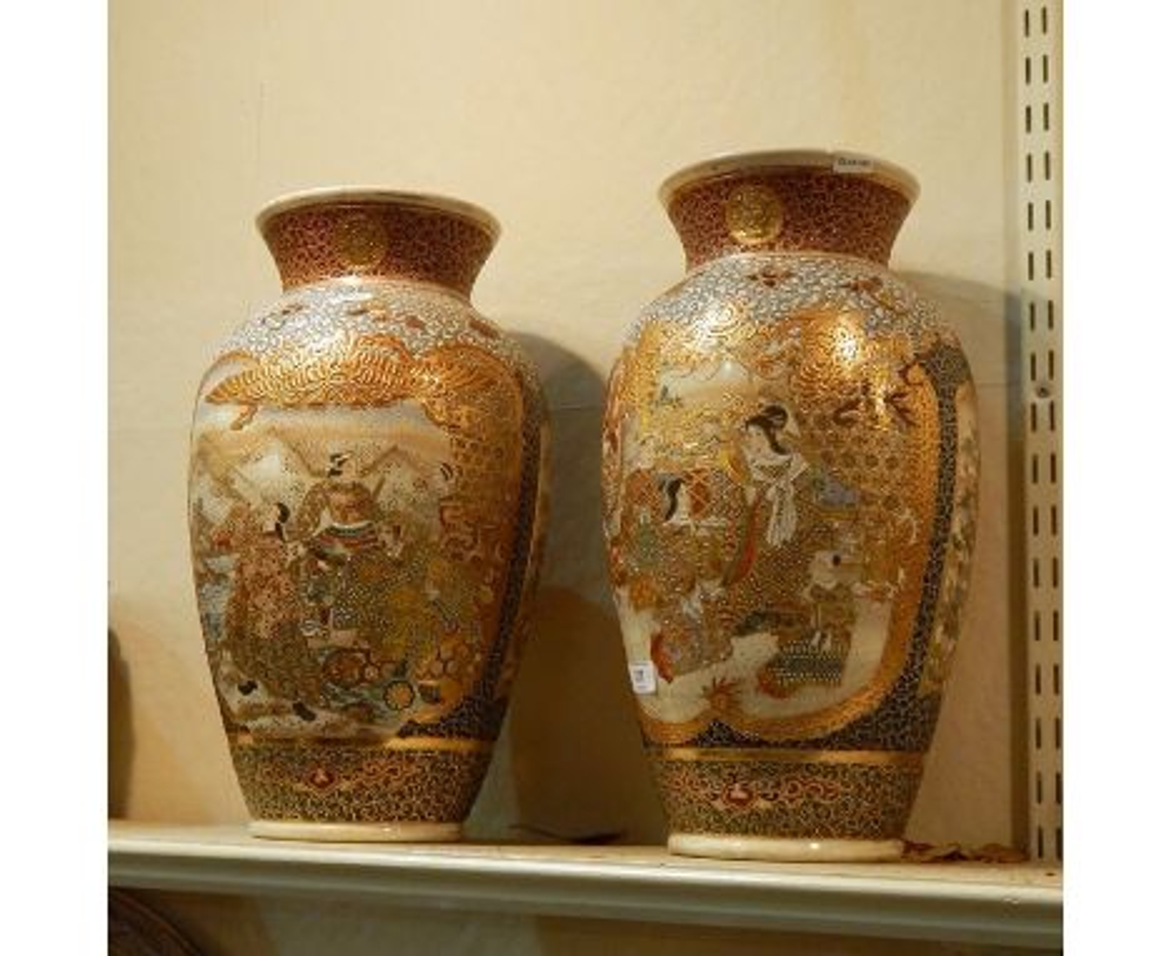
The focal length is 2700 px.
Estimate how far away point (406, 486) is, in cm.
152.9
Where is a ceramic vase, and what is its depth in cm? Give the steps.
Pixel: (789, 509)
Edge pixels: (789, 153), (789, 859)
Size in the image = 859 - 153 = 706 px
Actual size: about 38.0 cm
Distance = focal length * actual size / size in the image = 2700 * 38.0 / 706 = 145.3 cm
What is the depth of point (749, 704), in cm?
145.3
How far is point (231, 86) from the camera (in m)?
1.913
